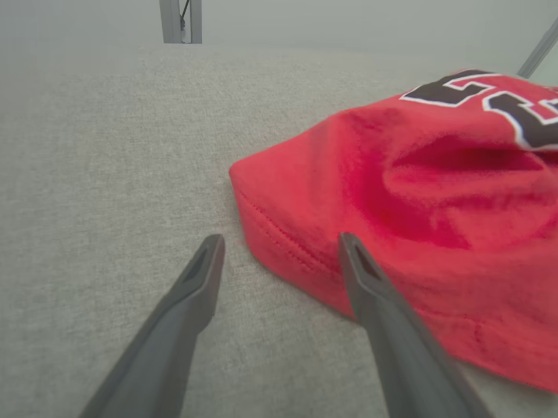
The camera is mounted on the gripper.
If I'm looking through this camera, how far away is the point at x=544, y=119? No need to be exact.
12cm.

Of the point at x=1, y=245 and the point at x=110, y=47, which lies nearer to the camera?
The point at x=1, y=245.

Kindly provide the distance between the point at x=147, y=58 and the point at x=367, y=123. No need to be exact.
22cm.

